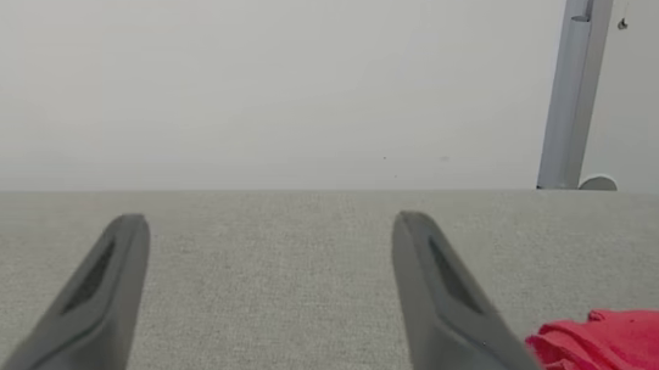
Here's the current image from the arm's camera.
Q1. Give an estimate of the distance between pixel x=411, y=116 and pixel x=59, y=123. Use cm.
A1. 38.5cm

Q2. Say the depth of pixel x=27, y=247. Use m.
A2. 0.417m

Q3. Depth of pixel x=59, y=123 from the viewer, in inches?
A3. 24.8in

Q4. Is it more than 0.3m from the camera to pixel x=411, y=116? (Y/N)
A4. Y

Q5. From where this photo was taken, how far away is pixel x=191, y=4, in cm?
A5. 57.7cm

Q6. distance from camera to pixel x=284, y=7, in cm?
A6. 58.6cm

